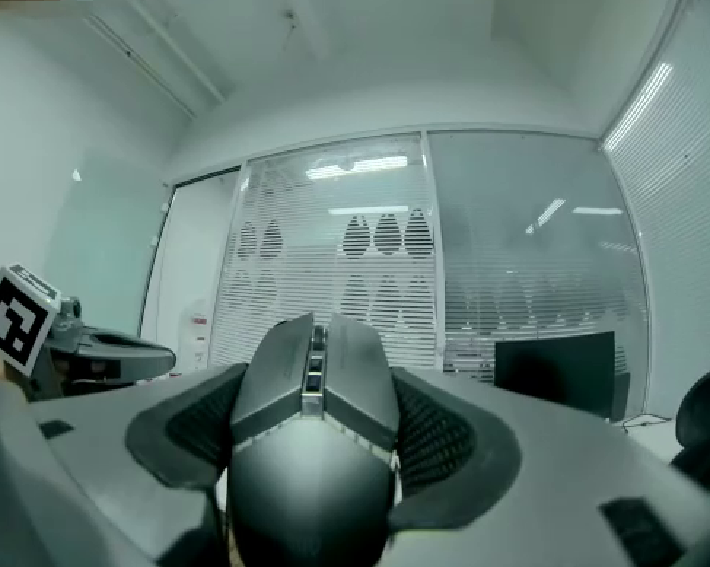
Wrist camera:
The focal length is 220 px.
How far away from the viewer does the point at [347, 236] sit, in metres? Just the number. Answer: 1.143
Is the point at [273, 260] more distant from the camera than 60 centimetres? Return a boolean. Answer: True
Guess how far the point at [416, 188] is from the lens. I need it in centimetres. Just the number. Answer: 109.9
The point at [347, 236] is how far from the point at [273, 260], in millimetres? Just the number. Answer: 454
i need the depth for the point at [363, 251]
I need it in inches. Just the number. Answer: 43.9
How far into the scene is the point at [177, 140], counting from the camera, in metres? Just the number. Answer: 1.516
